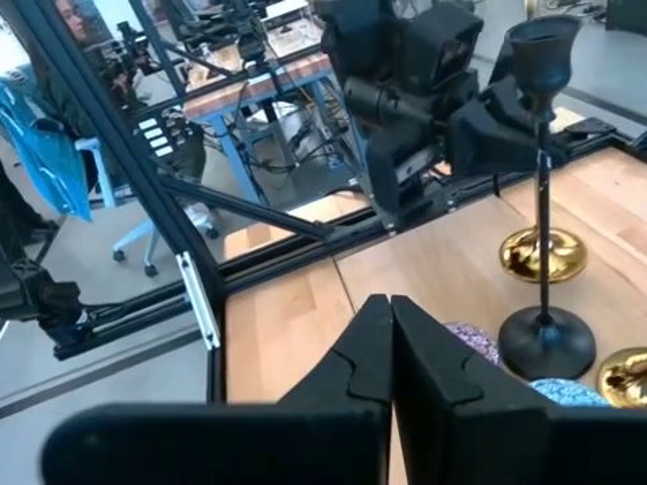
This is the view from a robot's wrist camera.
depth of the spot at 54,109 2.17 meters.
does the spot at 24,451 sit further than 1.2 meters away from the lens Yes
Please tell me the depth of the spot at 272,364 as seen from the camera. About 0.59 meters.
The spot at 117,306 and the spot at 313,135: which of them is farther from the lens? The spot at 313,135 is the farther one.
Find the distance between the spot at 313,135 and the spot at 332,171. ~0.52 meters
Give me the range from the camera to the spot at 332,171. 2.36 meters.
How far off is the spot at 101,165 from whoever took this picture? Estimated at 2.34 meters.
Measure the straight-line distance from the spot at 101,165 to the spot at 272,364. Roughly 2.13 meters in a straight line.
